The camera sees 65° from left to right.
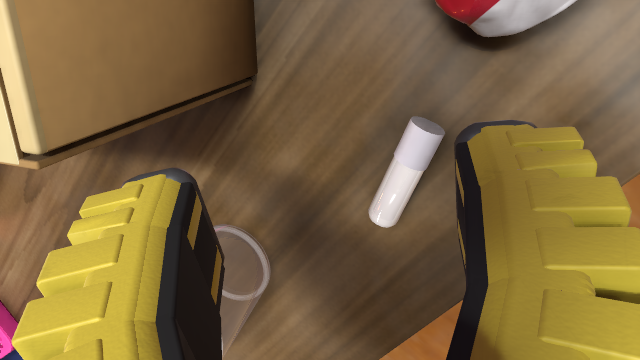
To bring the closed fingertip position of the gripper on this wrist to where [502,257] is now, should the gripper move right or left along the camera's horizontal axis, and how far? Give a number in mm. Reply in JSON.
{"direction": "right", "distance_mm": 26}

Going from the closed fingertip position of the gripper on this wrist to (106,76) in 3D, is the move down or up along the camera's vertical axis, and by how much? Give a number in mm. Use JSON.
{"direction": "up", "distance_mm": 37}

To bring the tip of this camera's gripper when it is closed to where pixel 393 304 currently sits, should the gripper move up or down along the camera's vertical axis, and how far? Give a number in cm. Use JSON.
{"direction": "down", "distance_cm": 4.4}

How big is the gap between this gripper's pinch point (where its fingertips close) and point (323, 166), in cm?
9.1

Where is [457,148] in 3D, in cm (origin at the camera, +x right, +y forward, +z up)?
(3.0, 10.9, 0.7)

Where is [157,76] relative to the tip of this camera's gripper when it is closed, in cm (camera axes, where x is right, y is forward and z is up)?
(-5.0, 2.9, 4.0)

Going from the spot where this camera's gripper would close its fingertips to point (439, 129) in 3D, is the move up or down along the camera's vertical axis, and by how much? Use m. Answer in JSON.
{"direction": "up", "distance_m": 0.028}

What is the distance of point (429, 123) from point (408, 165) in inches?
0.67

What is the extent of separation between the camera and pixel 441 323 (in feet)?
3.611

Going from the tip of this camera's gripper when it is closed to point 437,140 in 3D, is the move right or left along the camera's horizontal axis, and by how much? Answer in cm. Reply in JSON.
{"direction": "right", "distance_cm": 3.9}

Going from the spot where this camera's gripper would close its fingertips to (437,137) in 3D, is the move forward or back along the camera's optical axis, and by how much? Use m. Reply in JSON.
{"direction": "forward", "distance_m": 0.057}

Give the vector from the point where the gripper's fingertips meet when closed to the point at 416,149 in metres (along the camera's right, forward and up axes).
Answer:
(0.032, 0.059, 0.021)

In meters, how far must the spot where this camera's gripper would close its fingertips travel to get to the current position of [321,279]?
0.117

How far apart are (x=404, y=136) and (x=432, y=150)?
0.011 m

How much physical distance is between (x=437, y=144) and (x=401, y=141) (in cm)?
1.3

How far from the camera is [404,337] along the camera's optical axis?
224 mm

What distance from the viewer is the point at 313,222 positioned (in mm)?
220

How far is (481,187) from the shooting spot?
3.74 inches

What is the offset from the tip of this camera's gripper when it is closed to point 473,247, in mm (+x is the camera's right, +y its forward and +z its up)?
(23, -35, -1)

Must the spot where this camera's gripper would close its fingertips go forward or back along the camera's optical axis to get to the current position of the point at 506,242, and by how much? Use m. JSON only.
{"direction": "back", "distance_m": 0.039}
